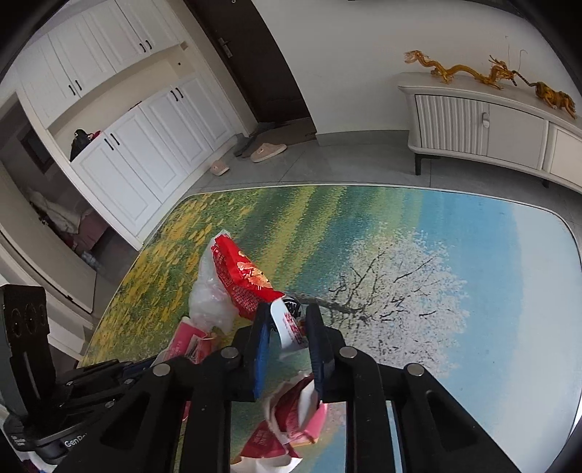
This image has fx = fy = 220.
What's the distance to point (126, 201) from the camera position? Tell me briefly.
Point (126, 201) lies at roughly 135.8 cm from the camera.
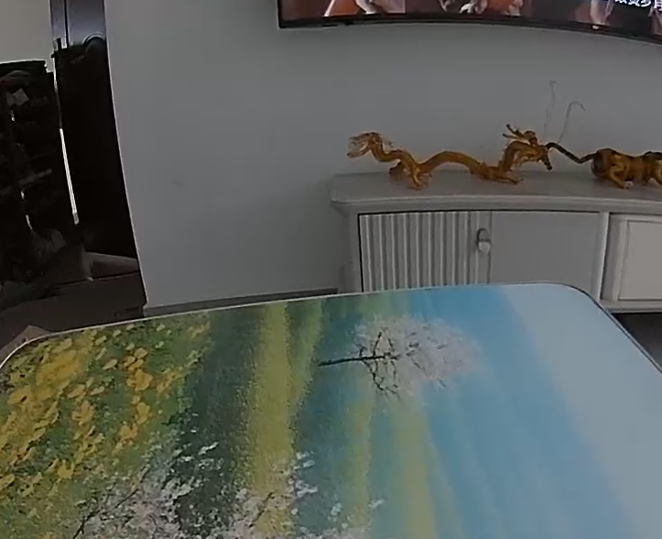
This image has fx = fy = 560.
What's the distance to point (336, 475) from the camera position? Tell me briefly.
Point (336, 475) lies at roughly 29.7 cm from the camera.
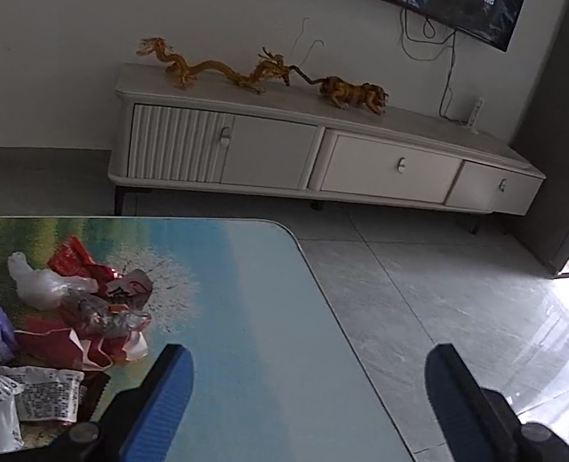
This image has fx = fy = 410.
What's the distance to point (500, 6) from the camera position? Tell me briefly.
Point (500, 6) lies at roughly 133.6 cm from the camera.
